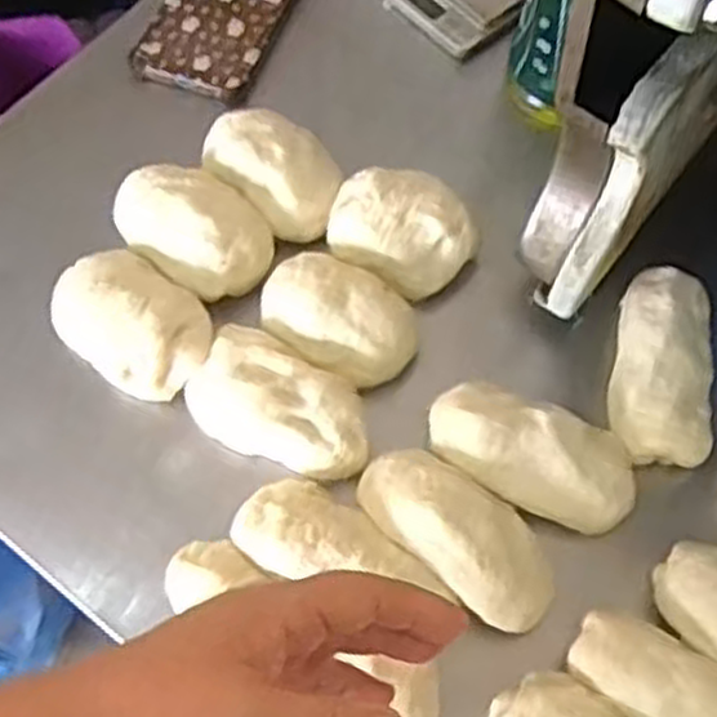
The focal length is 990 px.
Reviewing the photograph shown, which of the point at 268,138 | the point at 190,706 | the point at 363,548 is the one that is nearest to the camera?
the point at 190,706

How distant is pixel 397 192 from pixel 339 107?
0.374 ft

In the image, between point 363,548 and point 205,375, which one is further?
point 205,375

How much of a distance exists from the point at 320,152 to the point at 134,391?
17.5 centimetres

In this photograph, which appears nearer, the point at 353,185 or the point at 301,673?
the point at 301,673

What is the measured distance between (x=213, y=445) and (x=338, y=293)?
105 millimetres

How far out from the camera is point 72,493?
0.525 meters

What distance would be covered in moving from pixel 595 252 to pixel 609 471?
4.33 inches

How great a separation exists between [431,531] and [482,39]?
1.131ft

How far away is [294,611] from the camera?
34.1 cm

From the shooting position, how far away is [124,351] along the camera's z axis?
1.716ft

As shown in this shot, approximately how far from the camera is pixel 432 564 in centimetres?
46.1

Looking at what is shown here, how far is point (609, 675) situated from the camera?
17.58 inches

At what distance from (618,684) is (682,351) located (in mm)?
175

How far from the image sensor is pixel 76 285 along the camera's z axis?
1.770ft

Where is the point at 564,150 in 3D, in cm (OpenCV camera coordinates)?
(10.0, -10.2, 48.3)

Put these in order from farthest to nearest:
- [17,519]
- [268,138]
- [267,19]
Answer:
1. [267,19]
2. [268,138]
3. [17,519]

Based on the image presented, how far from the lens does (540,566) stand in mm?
472

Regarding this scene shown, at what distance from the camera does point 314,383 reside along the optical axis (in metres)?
0.507

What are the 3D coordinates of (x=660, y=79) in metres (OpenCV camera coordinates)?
(0.123, -0.114, 0.403)

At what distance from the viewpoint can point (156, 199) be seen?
1.800ft

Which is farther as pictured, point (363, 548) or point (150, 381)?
point (150, 381)

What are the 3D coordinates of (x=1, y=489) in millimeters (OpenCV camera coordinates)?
(-186, 68, 523)
